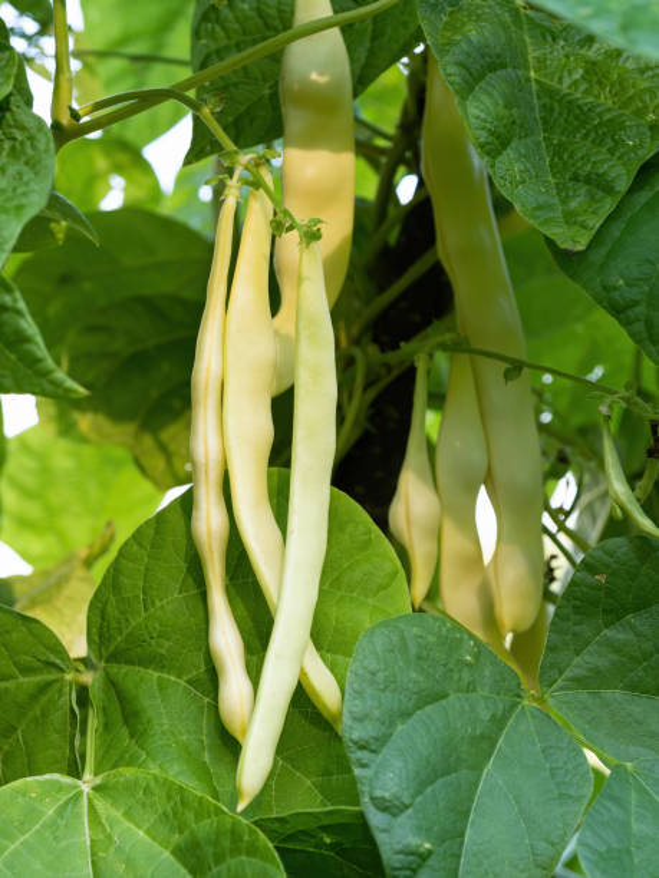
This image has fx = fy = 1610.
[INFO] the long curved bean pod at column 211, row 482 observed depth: 391 mm.
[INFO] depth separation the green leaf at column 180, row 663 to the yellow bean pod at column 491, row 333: 64 mm.
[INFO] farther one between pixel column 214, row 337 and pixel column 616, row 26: Pixel column 214, row 337.
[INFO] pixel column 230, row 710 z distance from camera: 380 mm.
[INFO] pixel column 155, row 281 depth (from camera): 627 mm.
